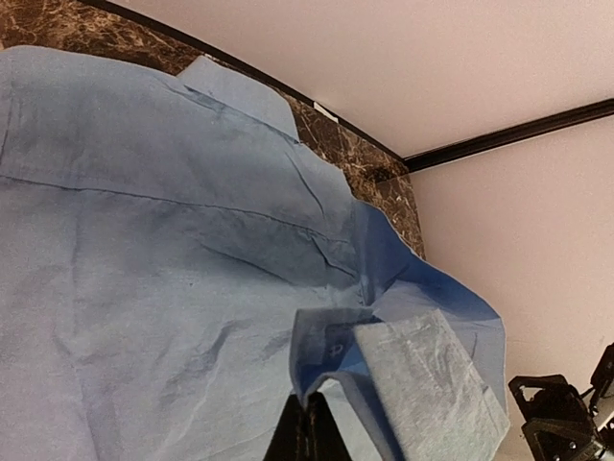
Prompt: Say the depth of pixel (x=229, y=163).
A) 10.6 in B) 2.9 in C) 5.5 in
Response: A) 10.6 in

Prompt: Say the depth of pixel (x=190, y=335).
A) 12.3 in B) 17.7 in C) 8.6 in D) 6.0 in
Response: C) 8.6 in

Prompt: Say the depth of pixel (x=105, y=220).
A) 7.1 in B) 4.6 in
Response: A) 7.1 in

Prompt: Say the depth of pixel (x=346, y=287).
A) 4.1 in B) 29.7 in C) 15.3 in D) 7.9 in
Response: C) 15.3 in

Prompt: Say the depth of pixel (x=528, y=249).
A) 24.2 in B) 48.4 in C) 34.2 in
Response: A) 24.2 in

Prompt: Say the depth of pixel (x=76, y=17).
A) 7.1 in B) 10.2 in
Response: A) 7.1 in

